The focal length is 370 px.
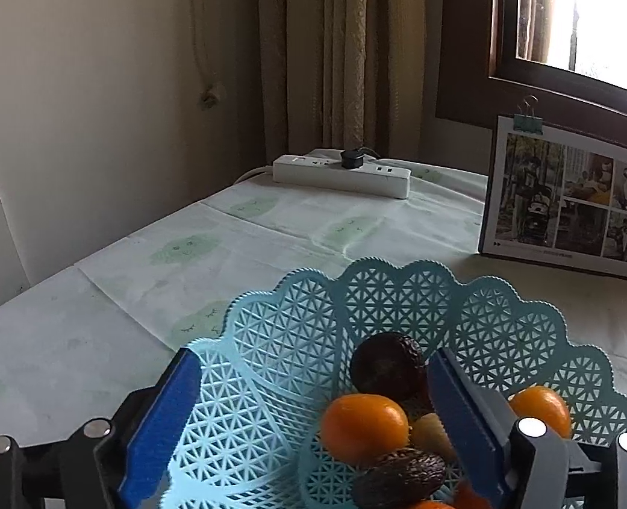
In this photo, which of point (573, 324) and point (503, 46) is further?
point (503, 46)

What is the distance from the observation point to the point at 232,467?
14.3 centimetres

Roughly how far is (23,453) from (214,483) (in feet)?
0.289

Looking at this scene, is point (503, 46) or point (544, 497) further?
point (503, 46)

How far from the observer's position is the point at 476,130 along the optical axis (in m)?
0.753

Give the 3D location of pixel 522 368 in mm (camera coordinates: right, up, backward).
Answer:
(123, -66, -185)

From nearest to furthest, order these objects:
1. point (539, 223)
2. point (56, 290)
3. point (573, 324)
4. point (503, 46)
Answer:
point (573, 324) → point (56, 290) → point (539, 223) → point (503, 46)

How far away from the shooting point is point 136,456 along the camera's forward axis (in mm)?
66

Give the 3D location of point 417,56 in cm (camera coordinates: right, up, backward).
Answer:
(21.7, 41.2, -67.3)

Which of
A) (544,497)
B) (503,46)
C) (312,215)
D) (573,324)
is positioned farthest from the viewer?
(503,46)

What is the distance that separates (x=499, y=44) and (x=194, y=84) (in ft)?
2.306

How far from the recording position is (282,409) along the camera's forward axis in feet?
0.604

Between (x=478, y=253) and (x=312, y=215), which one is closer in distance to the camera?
(x=478, y=253)

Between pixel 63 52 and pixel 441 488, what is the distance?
2.347 feet

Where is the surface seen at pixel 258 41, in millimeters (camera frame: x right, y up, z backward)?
(-130, 502, -764)

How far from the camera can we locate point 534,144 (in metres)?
0.313

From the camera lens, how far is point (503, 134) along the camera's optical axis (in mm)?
319

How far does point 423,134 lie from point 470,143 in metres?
0.116

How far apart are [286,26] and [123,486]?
843mm

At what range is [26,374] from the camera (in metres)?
0.194

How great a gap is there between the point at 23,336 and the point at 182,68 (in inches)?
24.17

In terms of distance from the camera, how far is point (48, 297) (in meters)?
0.269

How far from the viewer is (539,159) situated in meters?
0.314
